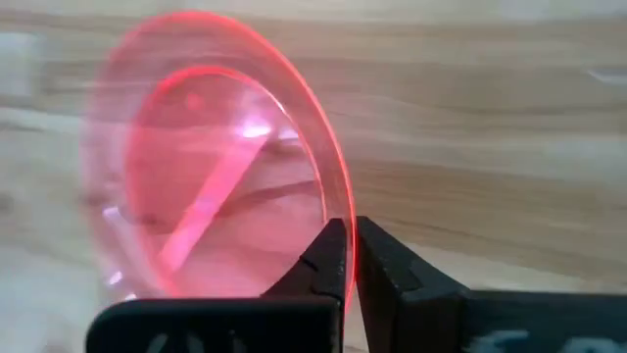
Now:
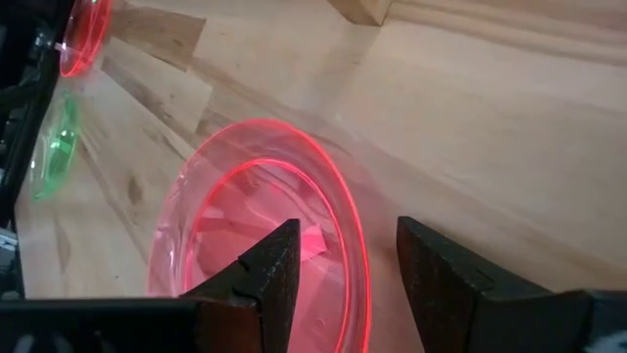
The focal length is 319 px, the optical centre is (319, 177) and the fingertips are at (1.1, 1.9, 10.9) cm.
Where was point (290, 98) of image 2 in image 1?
[140, 8]
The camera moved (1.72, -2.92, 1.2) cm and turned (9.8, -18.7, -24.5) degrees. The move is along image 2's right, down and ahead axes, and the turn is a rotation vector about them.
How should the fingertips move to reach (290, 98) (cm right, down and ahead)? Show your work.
In image 1: (140, 8)
Lens distortion: small
With the camera's turn undone = (140, 8) rotated by (-9.8, 18.7, 24.5) degrees = (325, 53)
Disparity in y = 53 - 98 = -45 px
Pixels from centre = 53 - 177 = -124 px
Depth = (focal length * move down - pixels from centre * move ahead) / disparity = (319 * (-2.92) - (-124) * 1.2) / (-45) = (-931.48 - (-148.8)) / (-45) = -782.68 / (-45) = 17.4 cm
Right of the camera = (x - centre x) * depth / focal length = (290 - 319) * 17.4 / 319 = -1.6 cm
Down from the camera = (y - centre y) * depth / focal length = (98 - 177) * 17.4 / 319 = -4.3 cm
Offset = (right, down, depth) - fingertips = (-1.6, -4.3, 17.4) - (1.1, 1.9, 10.9) = (-2.7, -6.2, 6.5) cm
Between the fingers? no
